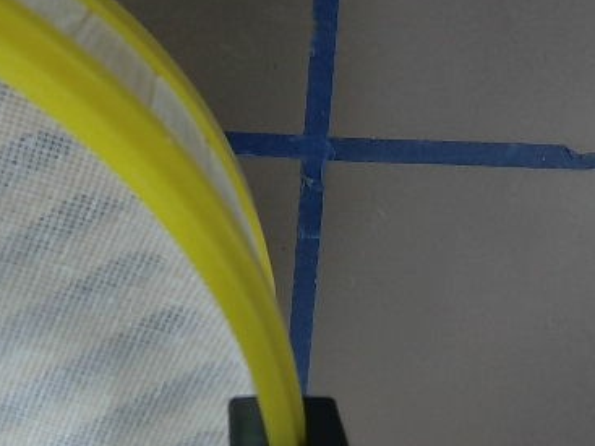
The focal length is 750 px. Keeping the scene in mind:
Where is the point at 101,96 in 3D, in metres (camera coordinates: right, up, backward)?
(-0.027, 0.017, -0.101)

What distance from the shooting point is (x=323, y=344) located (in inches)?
13.41

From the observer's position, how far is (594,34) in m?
0.298

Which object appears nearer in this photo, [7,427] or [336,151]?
[7,427]

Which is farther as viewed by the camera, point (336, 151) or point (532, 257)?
point (532, 257)

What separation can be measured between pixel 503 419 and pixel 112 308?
25.3 cm

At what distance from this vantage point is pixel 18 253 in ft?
0.484

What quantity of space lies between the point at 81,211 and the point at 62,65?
5.1cm

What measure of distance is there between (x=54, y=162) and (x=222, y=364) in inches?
2.12

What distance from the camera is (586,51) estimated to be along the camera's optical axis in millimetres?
300

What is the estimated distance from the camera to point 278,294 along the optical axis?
33.0cm

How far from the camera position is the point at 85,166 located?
140 mm

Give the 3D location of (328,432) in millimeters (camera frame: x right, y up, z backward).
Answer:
(6, -39, -145)

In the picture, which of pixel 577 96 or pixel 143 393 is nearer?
pixel 143 393

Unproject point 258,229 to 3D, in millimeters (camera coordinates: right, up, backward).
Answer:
(-8, -1, -156)

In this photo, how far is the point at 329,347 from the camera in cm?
34.2

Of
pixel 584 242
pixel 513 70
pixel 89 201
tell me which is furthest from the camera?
pixel 584 242

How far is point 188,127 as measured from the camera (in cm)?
12.4

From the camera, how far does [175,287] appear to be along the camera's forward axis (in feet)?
0.495

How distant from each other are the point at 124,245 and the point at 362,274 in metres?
0.192

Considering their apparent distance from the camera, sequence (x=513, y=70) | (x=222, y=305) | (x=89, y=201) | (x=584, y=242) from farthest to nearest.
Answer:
(x=584, y=242) → (x=513, y=70) → (x=89, y=201) → (x=222, y=305)

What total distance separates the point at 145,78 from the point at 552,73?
0.225 m

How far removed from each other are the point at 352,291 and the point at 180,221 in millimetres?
227
